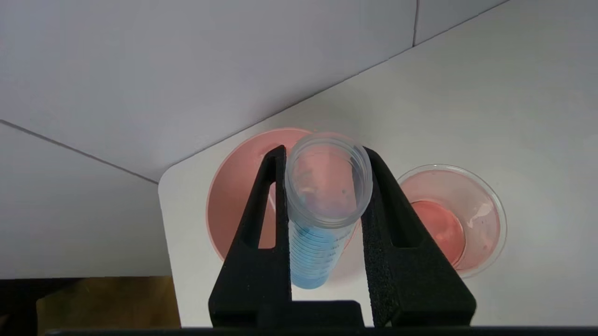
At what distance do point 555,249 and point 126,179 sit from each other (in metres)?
0.495

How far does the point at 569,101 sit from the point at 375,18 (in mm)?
219

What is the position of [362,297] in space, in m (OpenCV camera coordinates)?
(0.068, 0.135, 0.307)

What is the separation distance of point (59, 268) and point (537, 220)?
0.804 m

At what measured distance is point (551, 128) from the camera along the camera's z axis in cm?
30.9

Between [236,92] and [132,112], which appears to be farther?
[236,92]

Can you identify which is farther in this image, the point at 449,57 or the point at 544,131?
the point at 449,57

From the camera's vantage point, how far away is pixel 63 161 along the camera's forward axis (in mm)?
336

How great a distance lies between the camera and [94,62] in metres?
0.247

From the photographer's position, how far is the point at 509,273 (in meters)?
0.278

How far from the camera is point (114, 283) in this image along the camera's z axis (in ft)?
4.342

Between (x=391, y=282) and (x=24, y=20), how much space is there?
0.909 ft

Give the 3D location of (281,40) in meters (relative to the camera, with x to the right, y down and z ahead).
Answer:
(-0.015, -0.125, 0.299)

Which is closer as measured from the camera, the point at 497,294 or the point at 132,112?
the point at 497,294

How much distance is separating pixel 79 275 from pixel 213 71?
669 mm

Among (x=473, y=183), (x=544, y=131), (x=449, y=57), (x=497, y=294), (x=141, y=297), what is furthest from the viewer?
(x=141, y=297)

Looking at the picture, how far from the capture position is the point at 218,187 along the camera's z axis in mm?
316

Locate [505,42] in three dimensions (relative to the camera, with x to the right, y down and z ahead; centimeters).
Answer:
(24.6, -14.5, 35.1)

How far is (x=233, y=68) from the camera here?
0.309 metres

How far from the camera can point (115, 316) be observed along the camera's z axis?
1.274 m

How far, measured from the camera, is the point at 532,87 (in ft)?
1.071

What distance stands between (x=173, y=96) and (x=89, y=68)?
0.077 metres

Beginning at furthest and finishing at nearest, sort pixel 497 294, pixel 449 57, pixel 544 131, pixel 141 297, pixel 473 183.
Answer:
pixel 141 297 > pixel 449 57 > pixel 544 131 > pixel 497 294 > pixel 473 183
